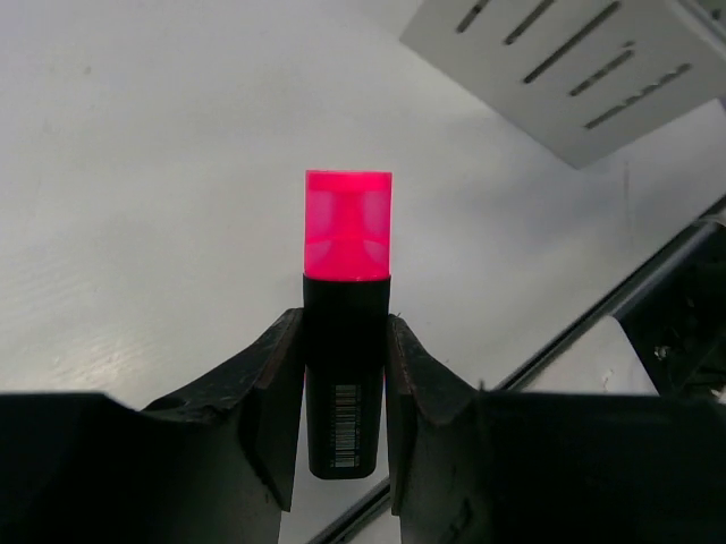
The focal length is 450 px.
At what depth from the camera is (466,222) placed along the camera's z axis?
1.043 feet

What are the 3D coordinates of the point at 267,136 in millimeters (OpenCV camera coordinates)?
(-59, -85, 272)

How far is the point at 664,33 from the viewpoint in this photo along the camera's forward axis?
0.861 ft

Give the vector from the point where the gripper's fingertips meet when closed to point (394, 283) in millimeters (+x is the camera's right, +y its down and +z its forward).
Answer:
(26, -12, 133)

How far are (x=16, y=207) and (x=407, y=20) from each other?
292 millimetres

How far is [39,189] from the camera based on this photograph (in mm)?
216

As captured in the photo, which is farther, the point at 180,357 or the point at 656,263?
the point at 656,263

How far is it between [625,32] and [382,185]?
9.39 inches

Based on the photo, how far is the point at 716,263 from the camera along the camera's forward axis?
0.382 m

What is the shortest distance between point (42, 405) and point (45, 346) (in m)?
0.208

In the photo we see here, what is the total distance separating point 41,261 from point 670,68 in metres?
0.375

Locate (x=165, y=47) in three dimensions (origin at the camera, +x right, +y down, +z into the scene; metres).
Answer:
(-0.116, -0.135, 0.259)

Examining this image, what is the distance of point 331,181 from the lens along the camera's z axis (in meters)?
0.131

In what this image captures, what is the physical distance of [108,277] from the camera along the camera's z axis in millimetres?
219

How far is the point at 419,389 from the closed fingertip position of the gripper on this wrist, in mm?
69

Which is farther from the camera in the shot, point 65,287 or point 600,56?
point 600,56

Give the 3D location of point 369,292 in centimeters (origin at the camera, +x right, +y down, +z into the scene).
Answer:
(0.2, 0.5, 13.8)

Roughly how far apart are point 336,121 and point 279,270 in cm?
11.1

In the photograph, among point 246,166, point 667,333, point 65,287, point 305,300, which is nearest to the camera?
point 305,300

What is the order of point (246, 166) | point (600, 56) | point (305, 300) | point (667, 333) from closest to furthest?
point (305, 300) → point (246, 166) → point (600, 56) → point (667, 333)

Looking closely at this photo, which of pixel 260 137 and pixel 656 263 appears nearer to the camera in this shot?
pixel 260 137

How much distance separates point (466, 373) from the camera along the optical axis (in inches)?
11.34

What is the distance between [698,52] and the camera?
0.868ft

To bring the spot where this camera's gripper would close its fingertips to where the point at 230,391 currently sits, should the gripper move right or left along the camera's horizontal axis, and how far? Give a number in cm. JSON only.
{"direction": "left", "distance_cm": 1.8}

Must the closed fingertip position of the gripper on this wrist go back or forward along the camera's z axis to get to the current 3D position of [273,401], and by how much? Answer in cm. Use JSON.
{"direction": "back", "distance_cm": 7.4}

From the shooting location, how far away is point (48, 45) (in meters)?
0.234

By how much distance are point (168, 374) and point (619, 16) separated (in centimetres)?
32.6
